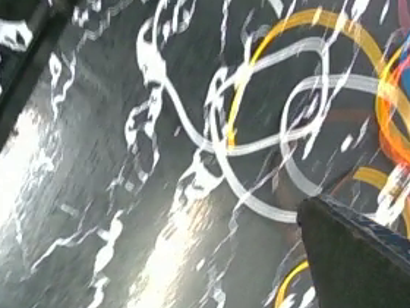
[INFO] pixel x=139, y=102 distance to camera: 323mm
[INFO] closest between pixel x=379, y=127 and pixel x=100, y=291: pixel x=100, y=291
[INFO] depth at pixel x=270, y=151: 374mm
[INFO] pixel x=239, y=62 distance from lens: 352mm
